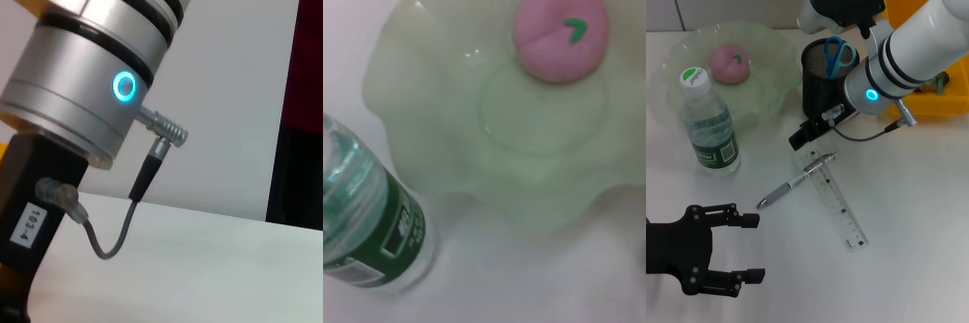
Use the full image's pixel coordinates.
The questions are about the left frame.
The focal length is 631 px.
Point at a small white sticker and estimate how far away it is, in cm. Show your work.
Position in the image: (32, 226)
Endpoints: (19, 244), (38, 207)
Size in the image = √((38 − 19)² + (244 − 207)²) = 42 px
Real size ≈ 1.7 cm
Depth = focal length × real size ÷ size in the image = 631 × 1.7 ÷ 42 = 25.5 cm
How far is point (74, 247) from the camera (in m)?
0.643
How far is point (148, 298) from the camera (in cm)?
54.8
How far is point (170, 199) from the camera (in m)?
0.858
